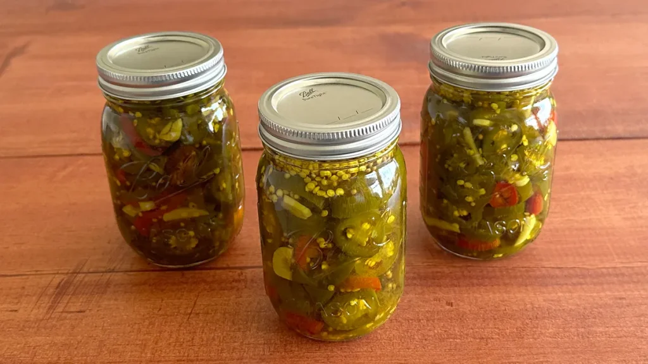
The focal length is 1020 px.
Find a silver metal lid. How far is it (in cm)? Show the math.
Location: (328, 115)
Edge pixels: (260, 119), (400, 113)
Apparent size = √((400 - 260)² + (119 - 113)²) = 140 px
Actual size ≈ 7.2 cm
Depth = focal length × actual size / apparent size = 1020 × 7.2 / 140 = 52.5 cm
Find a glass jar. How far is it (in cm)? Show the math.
Location: (332, 203)
Edge pixels: (328, 73), (336, 339)
Apparent size = √((336 - 328)² + (339 - 73)²) = 266 px
Actual size ≈ 14.0 cm
Depth = focal length × actual size / apparent size = 1020 × 14.0 / 266 = 53.7 cm
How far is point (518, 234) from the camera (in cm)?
61.3
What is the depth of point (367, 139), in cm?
50.9
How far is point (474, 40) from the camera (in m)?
0.607
